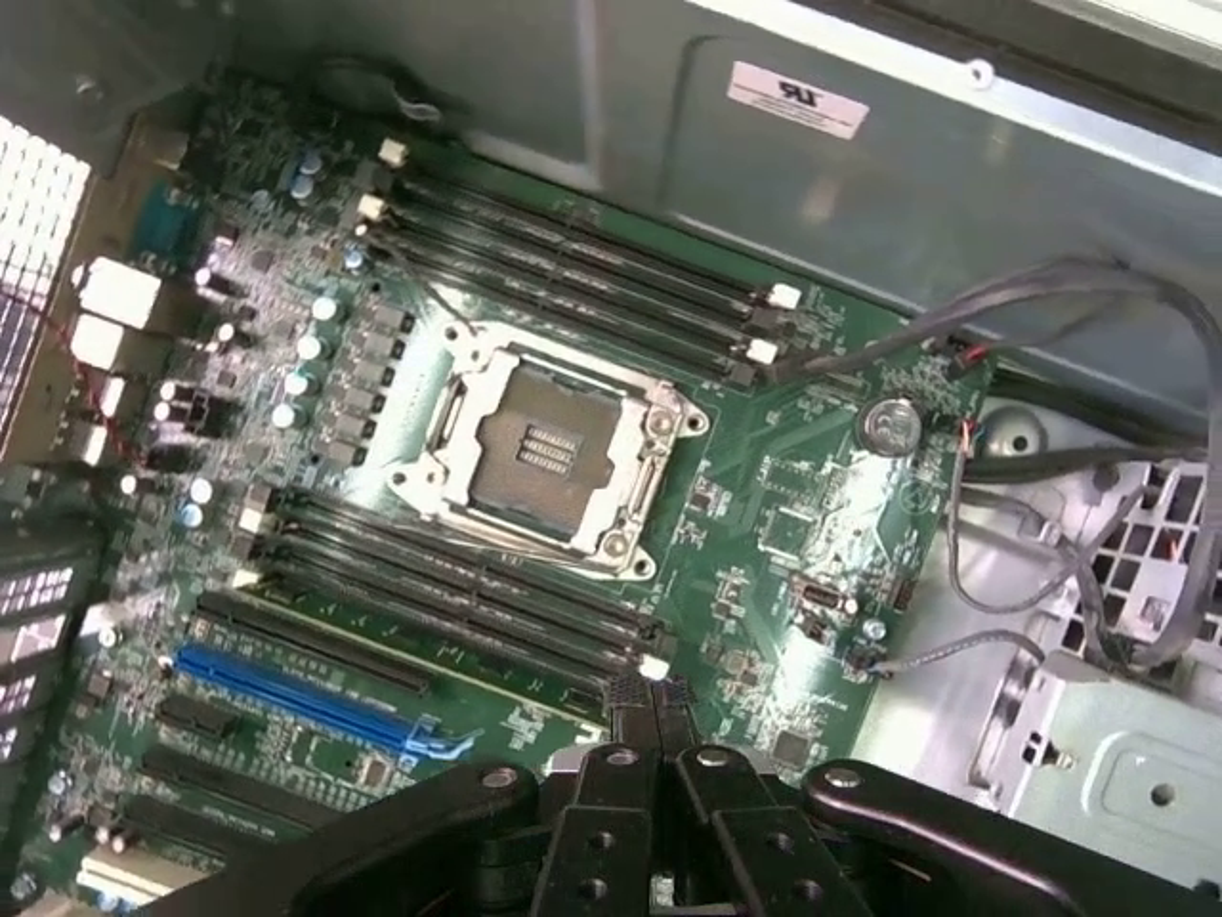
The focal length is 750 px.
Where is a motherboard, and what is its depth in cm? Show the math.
Position in the image: (478, 463)
Opposite edges: (119, 468), (858, 726)
Size in the image = √((858 - 119)² + (726 - 468)²) = 783 px
Actual size ≈ 29.0 cm
Distance from the camera = focal length · actual size / size in the image = 750 · 29.0 / 783 = 27.8 cm
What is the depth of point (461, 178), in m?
0.272
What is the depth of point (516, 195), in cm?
27.4
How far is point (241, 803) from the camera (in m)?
0.279
